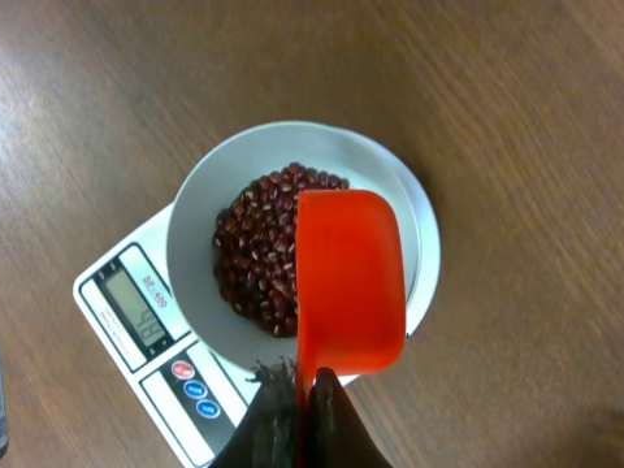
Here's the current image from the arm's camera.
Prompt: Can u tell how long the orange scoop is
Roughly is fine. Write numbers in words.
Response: Two inches

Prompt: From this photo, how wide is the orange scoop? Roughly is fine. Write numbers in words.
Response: One inch

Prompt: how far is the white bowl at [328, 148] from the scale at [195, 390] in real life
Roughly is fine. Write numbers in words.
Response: Seven inches

